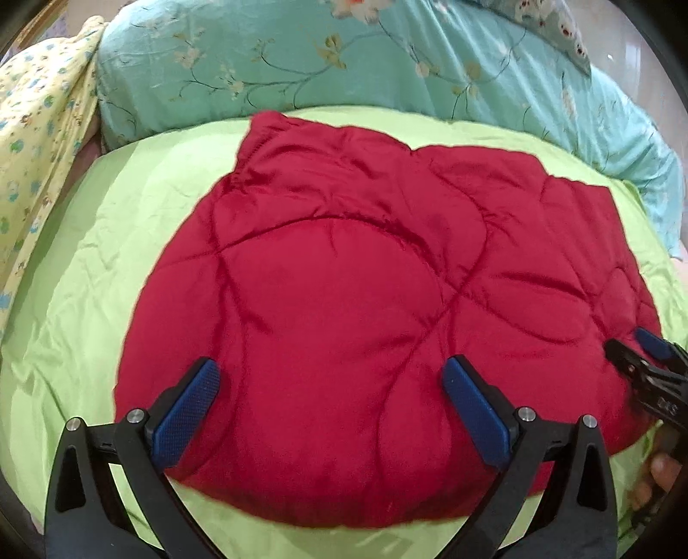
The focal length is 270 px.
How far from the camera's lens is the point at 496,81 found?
1.062ft

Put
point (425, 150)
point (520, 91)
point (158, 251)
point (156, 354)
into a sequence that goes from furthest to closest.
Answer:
point (520, 91), point (158, 251), point (425, 150), point (156, 354)

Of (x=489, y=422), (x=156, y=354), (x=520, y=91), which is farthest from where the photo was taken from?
(x=520, y=91)

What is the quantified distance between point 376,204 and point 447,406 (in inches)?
4.44

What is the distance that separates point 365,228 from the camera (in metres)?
0.14

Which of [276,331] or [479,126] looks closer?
[276,331]

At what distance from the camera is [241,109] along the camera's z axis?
399mm

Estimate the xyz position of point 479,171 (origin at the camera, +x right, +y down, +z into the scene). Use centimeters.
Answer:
(12.0, -9.0, 17.9)

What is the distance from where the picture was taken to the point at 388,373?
3.96 inches

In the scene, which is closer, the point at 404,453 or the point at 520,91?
the point at 404,453

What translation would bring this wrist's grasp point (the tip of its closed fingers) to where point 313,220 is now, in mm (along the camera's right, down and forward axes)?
(-10, -67, 10)

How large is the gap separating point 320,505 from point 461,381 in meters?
0.07

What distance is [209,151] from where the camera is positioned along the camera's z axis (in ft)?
1.16

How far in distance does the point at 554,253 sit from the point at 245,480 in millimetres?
206

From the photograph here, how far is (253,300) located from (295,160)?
111mm

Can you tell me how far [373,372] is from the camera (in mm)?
100

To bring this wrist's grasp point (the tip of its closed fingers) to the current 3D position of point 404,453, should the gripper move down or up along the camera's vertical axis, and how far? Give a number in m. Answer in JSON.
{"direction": "down", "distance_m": 0.032}

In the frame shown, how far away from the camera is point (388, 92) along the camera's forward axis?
378 mm

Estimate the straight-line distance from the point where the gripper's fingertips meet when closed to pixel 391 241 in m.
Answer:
0.06

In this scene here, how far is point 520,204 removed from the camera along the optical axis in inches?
5.98

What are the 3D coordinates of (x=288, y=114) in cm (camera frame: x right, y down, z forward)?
(-7.7, -29.8, 40.2)

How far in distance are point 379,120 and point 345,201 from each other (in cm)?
33.2

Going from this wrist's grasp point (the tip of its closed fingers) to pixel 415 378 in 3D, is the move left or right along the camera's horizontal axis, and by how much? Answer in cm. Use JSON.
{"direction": "right", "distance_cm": 3.4}

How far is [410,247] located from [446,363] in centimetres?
6.2

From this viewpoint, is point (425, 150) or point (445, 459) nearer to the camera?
point (445, 459)

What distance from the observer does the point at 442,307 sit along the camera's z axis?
0.380 ft

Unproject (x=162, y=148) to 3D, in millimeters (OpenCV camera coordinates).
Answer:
(-314, -246, 373)
